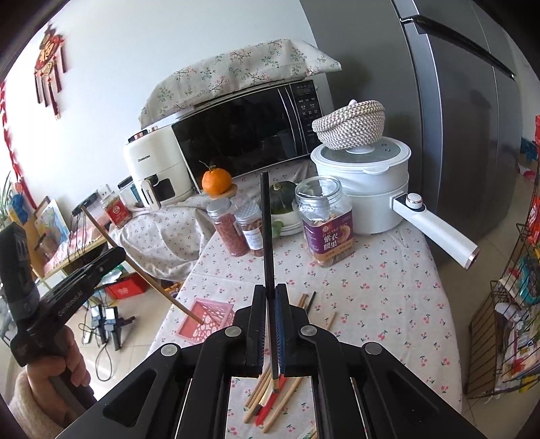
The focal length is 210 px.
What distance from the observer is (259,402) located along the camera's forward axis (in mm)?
238

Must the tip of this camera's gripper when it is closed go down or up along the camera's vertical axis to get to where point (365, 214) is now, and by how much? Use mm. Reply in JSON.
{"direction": "up", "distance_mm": 84}

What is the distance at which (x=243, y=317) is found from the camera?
93mm

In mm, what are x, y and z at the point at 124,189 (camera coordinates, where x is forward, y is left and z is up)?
(703, 622, 203)

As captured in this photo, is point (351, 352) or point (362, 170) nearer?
point (351, 352)

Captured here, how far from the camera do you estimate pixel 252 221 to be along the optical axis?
0.45 metres

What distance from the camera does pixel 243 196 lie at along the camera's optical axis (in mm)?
555

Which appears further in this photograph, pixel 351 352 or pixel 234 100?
pixel 234 100

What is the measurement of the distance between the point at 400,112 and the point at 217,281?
0.65 metres

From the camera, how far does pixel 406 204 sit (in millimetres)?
328

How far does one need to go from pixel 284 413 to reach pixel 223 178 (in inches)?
20.66

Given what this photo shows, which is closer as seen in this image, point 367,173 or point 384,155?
point 367,173

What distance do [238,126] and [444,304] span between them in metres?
0.66

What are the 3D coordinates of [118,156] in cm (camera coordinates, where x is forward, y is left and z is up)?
(77.5, 76.2, 40.3)

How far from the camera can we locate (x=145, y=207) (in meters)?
0.70

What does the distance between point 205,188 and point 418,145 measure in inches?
23.00

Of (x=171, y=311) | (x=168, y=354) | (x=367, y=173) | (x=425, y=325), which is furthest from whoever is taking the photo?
(x=171, y=311)

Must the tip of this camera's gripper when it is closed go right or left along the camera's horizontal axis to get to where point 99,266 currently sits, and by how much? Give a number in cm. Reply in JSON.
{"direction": "left", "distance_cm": 17.5}

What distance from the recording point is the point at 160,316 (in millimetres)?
831

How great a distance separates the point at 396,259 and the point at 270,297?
36.4cm

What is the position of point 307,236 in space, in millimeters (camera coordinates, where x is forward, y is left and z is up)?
(394, -69, 3)

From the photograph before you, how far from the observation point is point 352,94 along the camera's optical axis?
0.57 meters

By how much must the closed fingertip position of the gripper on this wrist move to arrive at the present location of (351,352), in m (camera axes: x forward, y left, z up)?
(-0.061, -0.030, -0.008)

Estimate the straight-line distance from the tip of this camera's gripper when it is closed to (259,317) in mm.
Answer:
41

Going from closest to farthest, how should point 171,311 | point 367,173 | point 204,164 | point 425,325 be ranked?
point 425,325 < point 367,173 < point 171,311 < point 204,164

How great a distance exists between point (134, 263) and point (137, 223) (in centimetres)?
60.6

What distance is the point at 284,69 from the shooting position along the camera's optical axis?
1.406 feet
